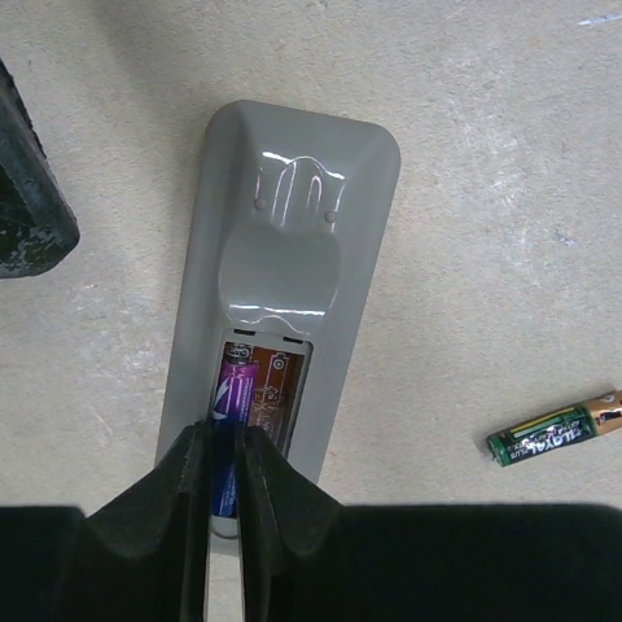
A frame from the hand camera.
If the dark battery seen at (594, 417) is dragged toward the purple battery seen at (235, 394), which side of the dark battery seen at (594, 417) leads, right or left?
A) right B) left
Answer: B)
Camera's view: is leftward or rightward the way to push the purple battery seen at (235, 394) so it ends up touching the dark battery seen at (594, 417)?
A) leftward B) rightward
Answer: B)
